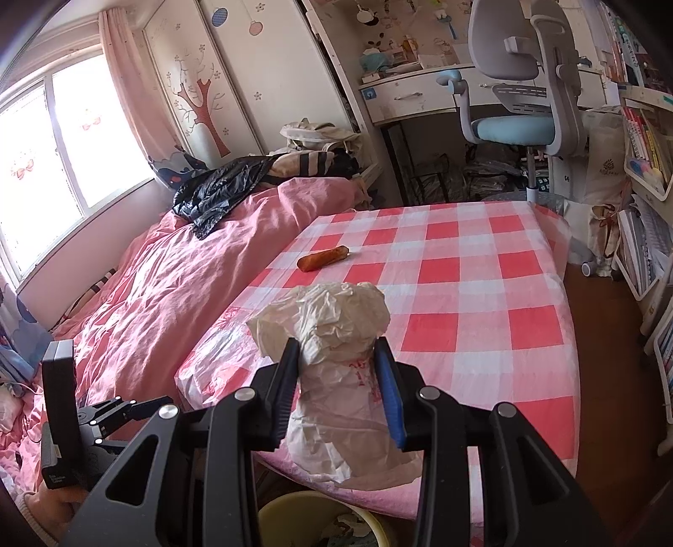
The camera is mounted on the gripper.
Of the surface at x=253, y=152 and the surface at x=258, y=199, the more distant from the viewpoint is the surface at x=253, y=152.
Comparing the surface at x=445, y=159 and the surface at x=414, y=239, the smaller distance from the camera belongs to the surface at x=414, y=239.
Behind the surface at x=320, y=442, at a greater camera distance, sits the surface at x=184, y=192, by 110.4 cm.
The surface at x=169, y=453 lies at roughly 4.6 cm from the camera.
